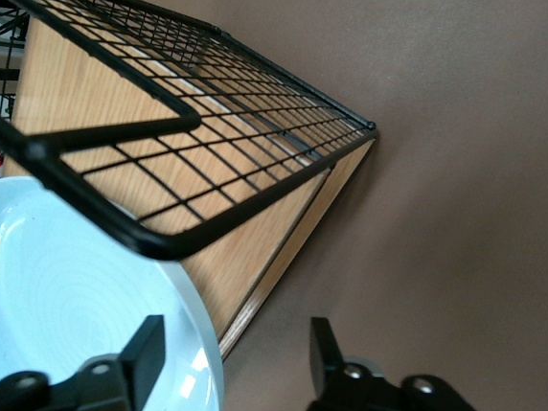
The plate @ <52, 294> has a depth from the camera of 21.0 centimetres.
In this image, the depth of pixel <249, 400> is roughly 39.7 centimetres.
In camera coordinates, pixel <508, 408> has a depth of 29.4 centimetres.
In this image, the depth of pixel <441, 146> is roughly 26.4 centimetres.
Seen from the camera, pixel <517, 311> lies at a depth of 27.3 centimetres.
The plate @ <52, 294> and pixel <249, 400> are 26.5 centimetres apart.
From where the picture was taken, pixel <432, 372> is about 31.0 centimetres away.
